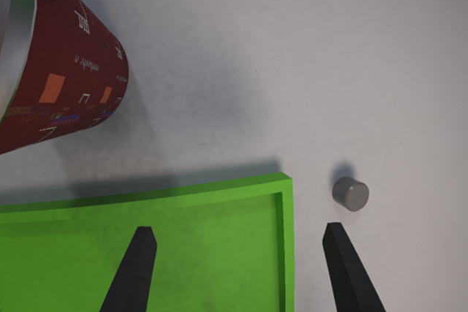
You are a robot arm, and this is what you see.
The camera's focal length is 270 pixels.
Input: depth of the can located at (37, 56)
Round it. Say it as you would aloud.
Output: five centimetres
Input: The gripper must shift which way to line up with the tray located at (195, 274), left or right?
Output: left
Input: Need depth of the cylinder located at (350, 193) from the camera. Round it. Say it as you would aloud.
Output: eighteen centimetres
